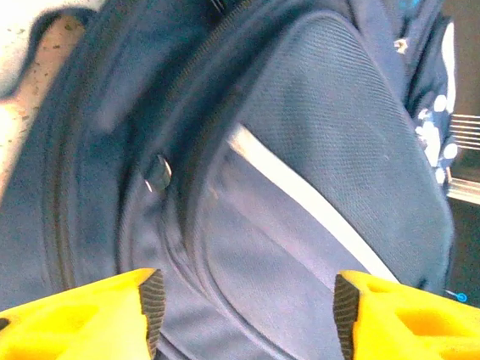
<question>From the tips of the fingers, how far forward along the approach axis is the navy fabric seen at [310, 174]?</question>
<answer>8.2 centimetres in the pointing direction.</answer>
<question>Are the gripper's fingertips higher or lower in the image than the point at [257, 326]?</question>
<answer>In the image, the gripper's fingertips appear higher than the point at [257, 326].</answer>
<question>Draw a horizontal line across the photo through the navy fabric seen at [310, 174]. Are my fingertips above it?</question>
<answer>No.</answer>
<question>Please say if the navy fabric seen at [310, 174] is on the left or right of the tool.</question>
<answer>Right!</answer>
